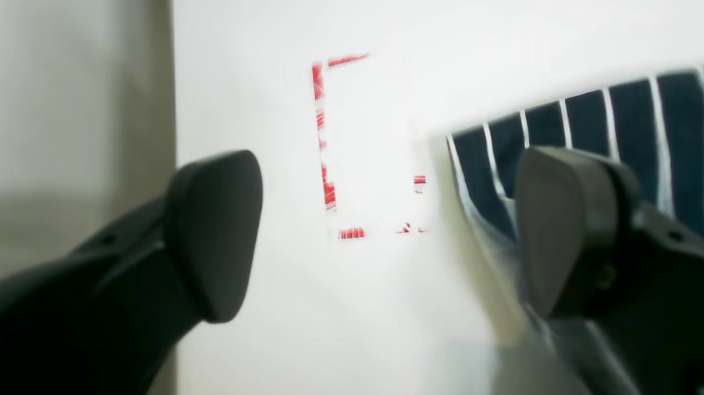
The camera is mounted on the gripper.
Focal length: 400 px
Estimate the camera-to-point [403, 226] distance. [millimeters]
314
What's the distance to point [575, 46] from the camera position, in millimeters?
282
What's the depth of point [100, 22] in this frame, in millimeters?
505
